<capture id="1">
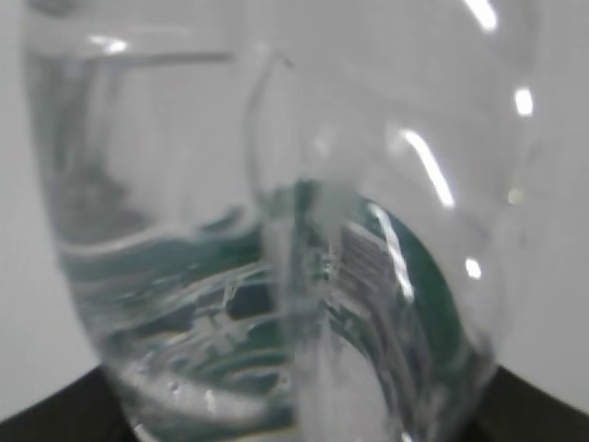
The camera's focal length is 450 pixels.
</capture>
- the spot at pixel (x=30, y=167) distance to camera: 336 mm
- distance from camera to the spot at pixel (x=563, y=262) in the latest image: 273 mm
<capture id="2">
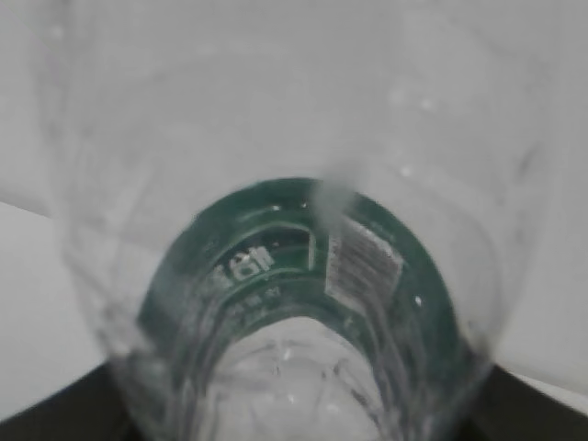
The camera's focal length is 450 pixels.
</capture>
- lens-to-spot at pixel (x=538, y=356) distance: 413 mm
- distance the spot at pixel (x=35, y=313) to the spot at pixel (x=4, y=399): 79 mm
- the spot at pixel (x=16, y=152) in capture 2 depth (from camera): 453 mm
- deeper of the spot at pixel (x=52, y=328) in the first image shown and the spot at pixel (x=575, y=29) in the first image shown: the spot at pixel (x=52, y=328) in the first image shown
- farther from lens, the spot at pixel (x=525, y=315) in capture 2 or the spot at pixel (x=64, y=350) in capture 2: the spot at pixel (x=525, y=315) in capture 2
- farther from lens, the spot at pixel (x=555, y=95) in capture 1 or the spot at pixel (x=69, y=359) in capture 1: the spot at pixel (x=69, y=359) in capture 1
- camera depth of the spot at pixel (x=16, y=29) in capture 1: 333 mm
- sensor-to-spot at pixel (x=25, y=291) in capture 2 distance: 350 mm
